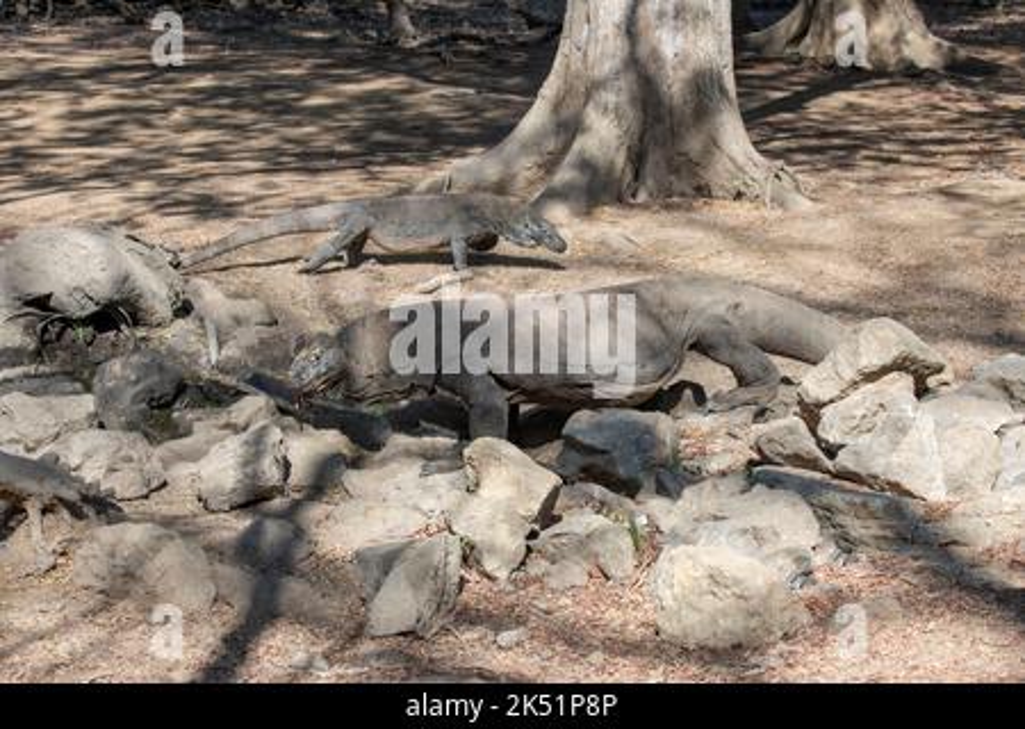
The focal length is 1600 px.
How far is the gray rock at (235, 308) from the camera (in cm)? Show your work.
Endpoints: (184, 286), (275, 321)
True size ≈ 41.4 cm
Apparent size = √((275 - 184)² + (321 - 286)²) = 97 px
Depth = focal length × true size / apparent size = 1600 × 41.4 / 97 = 682.9 cm
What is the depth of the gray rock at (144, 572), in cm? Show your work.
Endpoints: (74, 552), (217, 589)
True size ≈ 38.3 cm
Apparent size = √((217 - 74)² + (589 - 552)²) = 148 px
Depth = focal length × true size / apparent size = 1600 × 38.3 / 148 = 414.1 cm
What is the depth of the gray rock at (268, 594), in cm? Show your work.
Endpoints: (216, 585), (336, 610)
True size ≈ 31.7 cm
Apparent size = √((336 - 216)² + (610 - 585)²) = 123 px
Depth = focal length × true size / apparent size = 1600 × 31.7 / 123 = 412.4 cm
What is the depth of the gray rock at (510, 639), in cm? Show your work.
Endpoints: (494, 642), (530, 635)
True size ≈ 8.8 cm
Apparent size = √((530 - 494)² + (642 - 635)²) = 37 px
Depth = focal length × true size / apparent size = 1600 × 8.8 / 37 = 380.5 cm
